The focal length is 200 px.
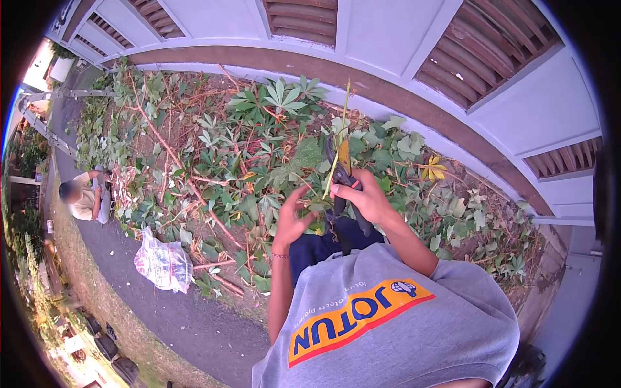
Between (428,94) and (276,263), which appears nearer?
(276,263)

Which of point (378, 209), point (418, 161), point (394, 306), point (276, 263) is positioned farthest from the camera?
point (418, 161)

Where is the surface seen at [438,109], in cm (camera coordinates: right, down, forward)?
(73.8, -47.7, 84.9)

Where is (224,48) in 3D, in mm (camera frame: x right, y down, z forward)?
(-551, -995, 992)

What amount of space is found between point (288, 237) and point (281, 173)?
14.1 centimetres

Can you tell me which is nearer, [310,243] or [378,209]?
[378,209]

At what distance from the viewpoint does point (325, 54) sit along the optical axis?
823 millimetres

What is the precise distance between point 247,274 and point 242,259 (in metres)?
0.15

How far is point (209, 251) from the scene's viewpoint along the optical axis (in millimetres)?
1402

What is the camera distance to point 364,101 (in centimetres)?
118.8

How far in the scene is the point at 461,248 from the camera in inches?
51.80

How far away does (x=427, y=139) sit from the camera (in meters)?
1.23

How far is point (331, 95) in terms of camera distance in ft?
4.08

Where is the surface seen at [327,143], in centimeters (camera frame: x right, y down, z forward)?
(15.6, -36.7, 136.7)

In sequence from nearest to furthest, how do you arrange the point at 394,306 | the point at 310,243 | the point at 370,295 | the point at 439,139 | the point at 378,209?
the point at 394,306 → the point at 370,295 → the point at 378,209 → the point at 310,243 → the point at 439,139

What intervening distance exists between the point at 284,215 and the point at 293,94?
2.854ft

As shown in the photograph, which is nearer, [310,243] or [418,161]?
[310,243]

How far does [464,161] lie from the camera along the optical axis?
3.894 feet

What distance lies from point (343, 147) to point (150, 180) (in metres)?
1.94

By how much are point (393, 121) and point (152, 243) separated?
6.846 ft

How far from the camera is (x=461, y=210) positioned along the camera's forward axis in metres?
1.21

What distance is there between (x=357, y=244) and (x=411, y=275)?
0.18 metres

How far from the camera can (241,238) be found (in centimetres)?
141.6
